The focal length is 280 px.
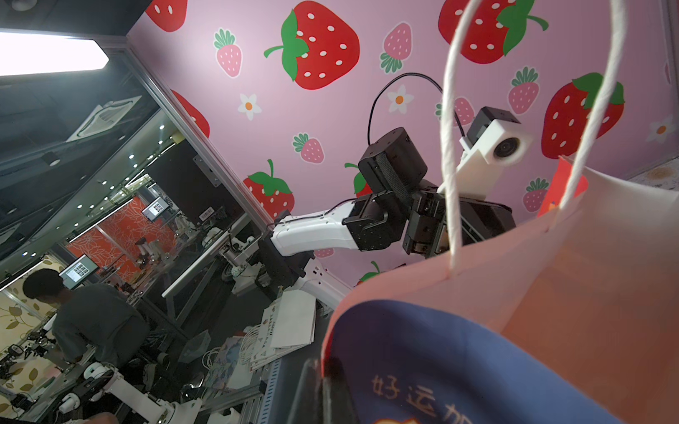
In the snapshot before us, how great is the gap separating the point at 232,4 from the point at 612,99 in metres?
0.896

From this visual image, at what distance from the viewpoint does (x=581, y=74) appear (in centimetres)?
67.5

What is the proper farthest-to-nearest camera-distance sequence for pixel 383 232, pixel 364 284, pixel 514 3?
pixel 514 3 → pixel 383 232 → pixel 364 284

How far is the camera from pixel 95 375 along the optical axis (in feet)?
2.458

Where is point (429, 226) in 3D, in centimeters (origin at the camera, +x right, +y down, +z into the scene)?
(9.7, 1.5, 31.3)

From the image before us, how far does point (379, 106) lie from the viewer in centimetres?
72.2

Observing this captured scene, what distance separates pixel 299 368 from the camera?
2.748 ft

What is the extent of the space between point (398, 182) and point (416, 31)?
1.507ft

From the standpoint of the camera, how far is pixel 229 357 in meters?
1.183

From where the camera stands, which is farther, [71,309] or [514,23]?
[71,309]

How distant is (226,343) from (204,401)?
1.054 feet

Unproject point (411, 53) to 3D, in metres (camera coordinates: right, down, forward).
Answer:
(0.162, -0.341, 0.668)

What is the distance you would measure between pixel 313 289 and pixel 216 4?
0.639 m

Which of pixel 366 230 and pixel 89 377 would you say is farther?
pixel 89 377

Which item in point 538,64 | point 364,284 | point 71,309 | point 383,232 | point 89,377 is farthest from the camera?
point 71,309

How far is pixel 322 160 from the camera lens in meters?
0.787

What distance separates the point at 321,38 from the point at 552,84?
1.778 ft

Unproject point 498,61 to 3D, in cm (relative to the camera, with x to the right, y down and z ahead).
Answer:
(35.8, -31.7, 66.9)

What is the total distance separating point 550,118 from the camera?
71.8cm

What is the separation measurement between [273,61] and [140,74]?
0.342 metres

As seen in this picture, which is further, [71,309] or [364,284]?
[71,309]

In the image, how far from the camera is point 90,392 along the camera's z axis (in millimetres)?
747

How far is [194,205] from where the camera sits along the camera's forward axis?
90.6 cm
